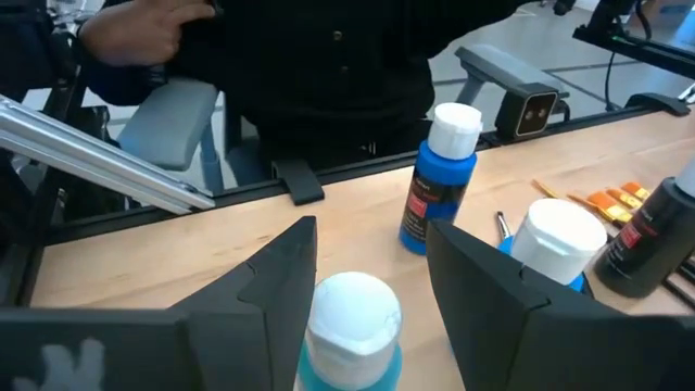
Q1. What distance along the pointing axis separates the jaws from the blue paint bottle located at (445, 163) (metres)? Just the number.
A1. 0.094

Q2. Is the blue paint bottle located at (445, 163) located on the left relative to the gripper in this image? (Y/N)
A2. N.

